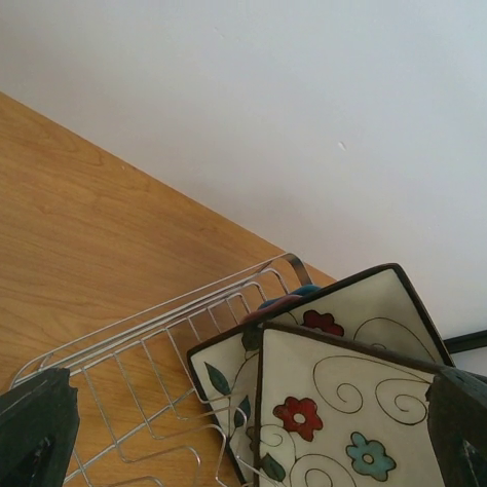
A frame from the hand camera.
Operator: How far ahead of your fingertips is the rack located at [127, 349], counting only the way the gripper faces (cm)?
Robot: 22.5
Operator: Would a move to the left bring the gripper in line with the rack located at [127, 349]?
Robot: yes
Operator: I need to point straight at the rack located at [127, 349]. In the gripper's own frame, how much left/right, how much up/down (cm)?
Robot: 11.5 left, 17.0 down
